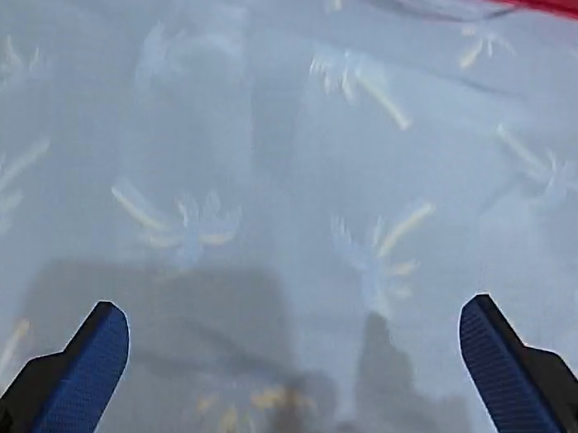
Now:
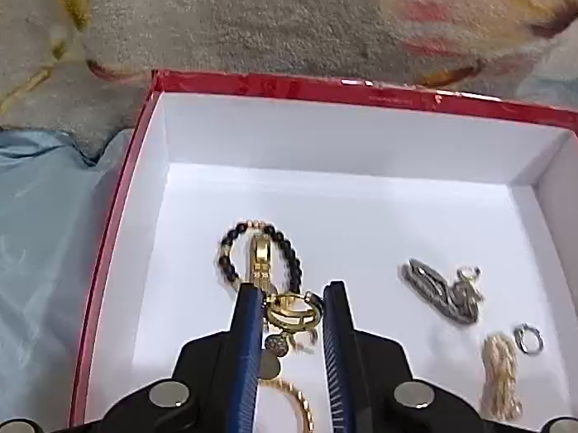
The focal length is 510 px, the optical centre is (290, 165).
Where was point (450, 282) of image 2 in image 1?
out of view
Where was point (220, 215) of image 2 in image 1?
out of view
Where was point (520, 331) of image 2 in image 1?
out of view
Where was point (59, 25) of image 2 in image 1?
out of view
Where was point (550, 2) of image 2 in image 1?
out of view
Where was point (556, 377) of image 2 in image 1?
out of view
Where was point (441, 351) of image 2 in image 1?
out of view
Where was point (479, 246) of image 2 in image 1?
out of view
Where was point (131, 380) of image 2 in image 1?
out of view
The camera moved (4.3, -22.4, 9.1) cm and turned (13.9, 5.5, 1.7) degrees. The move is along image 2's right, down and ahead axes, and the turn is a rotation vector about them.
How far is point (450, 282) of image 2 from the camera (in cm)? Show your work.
In image 1: out of view, so can't triangulate
Depth ~ 34.5 cm
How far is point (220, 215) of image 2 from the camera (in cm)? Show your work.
In image 1: out of view, so can't triangulate
Depth ~ 36.5 cm
